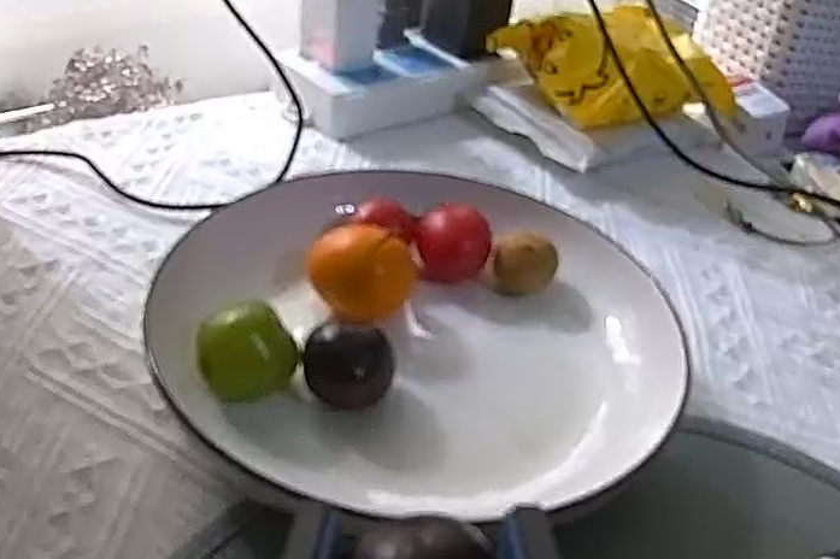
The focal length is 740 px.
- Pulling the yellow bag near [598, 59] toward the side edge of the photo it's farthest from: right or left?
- left
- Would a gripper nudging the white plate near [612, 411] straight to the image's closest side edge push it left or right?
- right
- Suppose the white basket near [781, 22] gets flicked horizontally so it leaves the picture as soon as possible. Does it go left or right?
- right
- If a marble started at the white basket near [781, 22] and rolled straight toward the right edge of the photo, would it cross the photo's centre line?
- no
